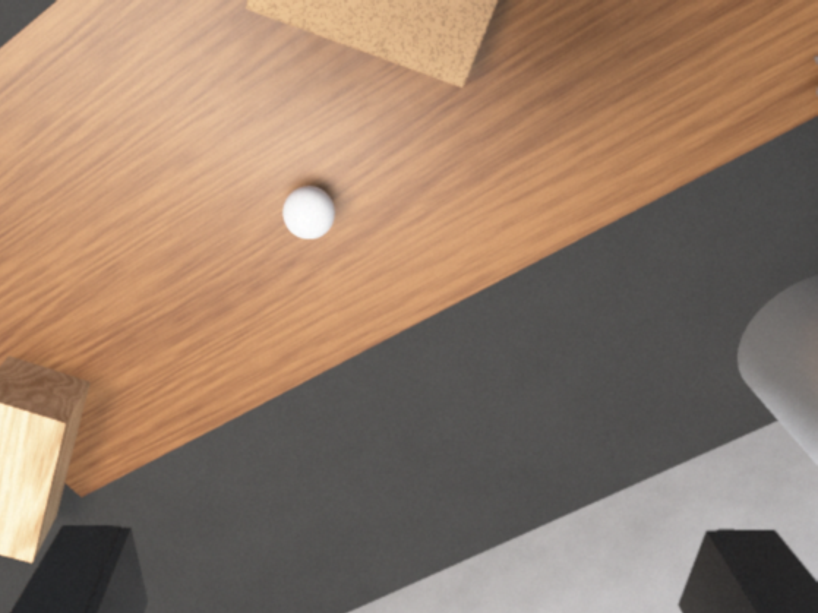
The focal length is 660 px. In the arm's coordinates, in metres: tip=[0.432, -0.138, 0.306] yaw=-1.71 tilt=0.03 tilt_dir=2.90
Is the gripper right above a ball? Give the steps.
Ball: at (309, 212)
Going straight down, the gripper lands at: (376, 145)
Offset right in the image ≈ -0.032 m
Offset up in the image ≈ -0.025 m
Image right, in the arm's axes = (cos(yaw), sin(yaw)) = (cos(-1.71), sin(-1.71)) = (-0.139, -0.990)
Image up, in the arm's axes = (-sin(yaw), cos(yaw)) = (0.990, -0.139)
Move = offset right × image right + offset up × image up = -0.032 × (-0.139, -0.990) + (-0.025) × (0.990, -0.139) = (-0.020, 0.035) m
Target = tip + move = (0.432, -0.138) + (-0.020, 0.035) = (0.412, -0.103) m
Length of the move = √((-0.020)² + 0.035²) = 0.040 m
Lined up (within 0.02 m)? 0.040 ≥ 0.02, so no
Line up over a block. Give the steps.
Block: at (18, 457)
Going straight down, the gripper lands at: (376, 145)
Offset right in the image ≈ -0.198 m
Offset up in the image ≈ -0.163 m
Image right, in the arm's axes = (cos(yaw), sin(yaw)) = (cos(-1.71), sin(-1.71)) = (-0.139, -0.990)
Image up, in the arm's axes = (-sin(yaw), cos(yaw)) = (0.990, -0.139)
Move = offset right × image right + offset up × image up = -0.198 × (-0.139, -0.990) + (-0.163) × (0.990, -0.139) = (-0.134, 0.219) m
Target = tip + move = (0.432, -0.138) + (-0.134, 0.219) = (0.298, 0.081) m
Length of the move = √((-0.134)² + 0.219²) = 0.257 m
Lined up to begin with (within 0.02 m)? 0.257 ≥ 0.02, so no
